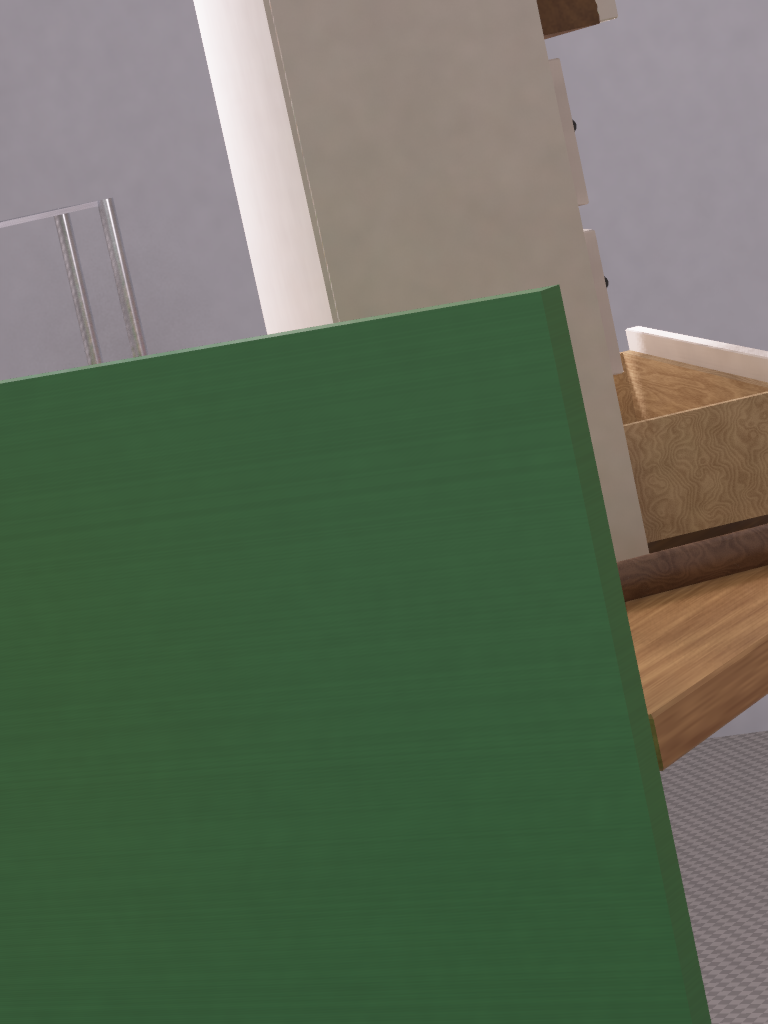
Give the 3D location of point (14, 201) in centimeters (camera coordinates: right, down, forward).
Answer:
(-68.5, -57.5, 517.8)

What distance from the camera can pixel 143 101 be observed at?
16.609 ft

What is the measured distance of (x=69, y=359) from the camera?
520.8cm

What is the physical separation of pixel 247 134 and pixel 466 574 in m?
0.73

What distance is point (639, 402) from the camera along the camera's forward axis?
226.0 centimetres

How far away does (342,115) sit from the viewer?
5.734 ft

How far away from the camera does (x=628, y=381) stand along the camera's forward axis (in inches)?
89.84

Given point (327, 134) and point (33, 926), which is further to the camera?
point (327, 134)

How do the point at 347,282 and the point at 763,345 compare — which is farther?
the point at 763,345

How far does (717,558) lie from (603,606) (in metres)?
0.37

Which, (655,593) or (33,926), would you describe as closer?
(33,926)

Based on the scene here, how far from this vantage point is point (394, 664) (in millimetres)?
1426

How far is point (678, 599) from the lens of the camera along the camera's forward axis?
1.69m

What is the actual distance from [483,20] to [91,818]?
56.6 centimetres

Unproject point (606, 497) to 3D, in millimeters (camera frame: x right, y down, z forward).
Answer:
(143, -9, 1798)

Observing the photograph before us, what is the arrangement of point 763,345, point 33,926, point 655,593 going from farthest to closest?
1. point 763,345
2. point 655,593
3. point 33,926

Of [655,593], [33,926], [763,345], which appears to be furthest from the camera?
[763,345]

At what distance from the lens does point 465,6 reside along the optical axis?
1.75m

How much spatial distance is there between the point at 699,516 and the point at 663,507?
0.082 ft

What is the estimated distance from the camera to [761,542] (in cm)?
171.8

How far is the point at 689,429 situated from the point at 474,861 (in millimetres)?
483

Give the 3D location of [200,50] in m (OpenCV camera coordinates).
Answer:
(-0.329, -0.828, 5.011)

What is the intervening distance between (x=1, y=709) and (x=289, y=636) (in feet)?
0.67
